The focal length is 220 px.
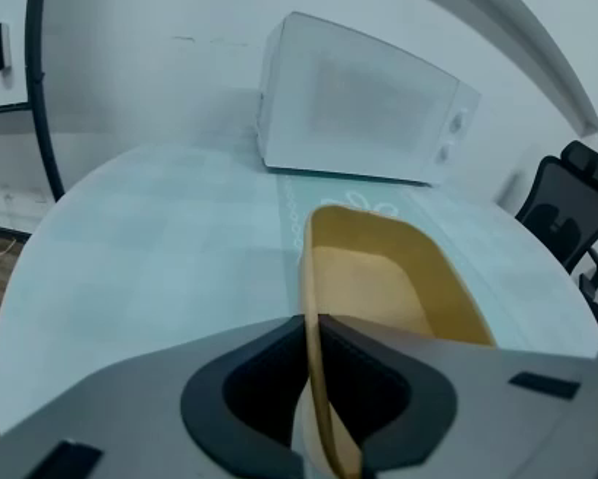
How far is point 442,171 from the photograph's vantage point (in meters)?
0.458

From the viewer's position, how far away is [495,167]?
931mm

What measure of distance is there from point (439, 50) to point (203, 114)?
2.904ft

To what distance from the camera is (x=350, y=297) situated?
0.161 m

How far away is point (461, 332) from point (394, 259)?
8.1cm

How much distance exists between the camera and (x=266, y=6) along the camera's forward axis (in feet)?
1.389

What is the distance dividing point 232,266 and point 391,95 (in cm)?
36.7

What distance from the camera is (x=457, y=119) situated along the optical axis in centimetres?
36.4

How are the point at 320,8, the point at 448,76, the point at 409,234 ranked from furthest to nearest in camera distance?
1. the point at 320,8
2. the point at 448,76
3. the point at 409,234

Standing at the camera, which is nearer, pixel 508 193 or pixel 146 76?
pixel 146 76

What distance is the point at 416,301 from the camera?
6.59 inches

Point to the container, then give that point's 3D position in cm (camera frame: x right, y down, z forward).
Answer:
(385, 276), at (7.2, 3.2, 17.7)

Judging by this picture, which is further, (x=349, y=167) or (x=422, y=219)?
(x=349, y=167)

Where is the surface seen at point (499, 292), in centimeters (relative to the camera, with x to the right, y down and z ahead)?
(28.5, 8.6, 24.9)

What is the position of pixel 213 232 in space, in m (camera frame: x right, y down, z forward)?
(-0.096, -0.006, 0.241)

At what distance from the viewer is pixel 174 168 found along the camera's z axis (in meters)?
0.328

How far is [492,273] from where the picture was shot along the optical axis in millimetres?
278

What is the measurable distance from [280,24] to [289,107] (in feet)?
0.429
